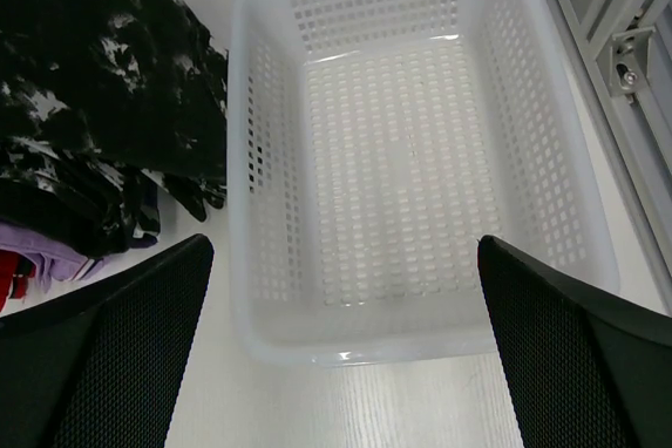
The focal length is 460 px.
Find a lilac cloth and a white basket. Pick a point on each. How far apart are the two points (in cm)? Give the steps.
Lilac cloth: pixel (58, 263), depth ≈ 40.5 cm
White basket: pixel (405, 128), depth ≈ 47.1 cm
Offset in the image plane ≈ 34.2 cm
Depth offset = 47.1 - 40.5 = 6.6 cm
Total distance = √(offset in the image plane² + depth offset²) = √(34.2² + 6.6²) = 34.8 cm
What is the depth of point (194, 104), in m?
0.372
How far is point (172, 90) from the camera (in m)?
0.354
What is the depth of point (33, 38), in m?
0.257
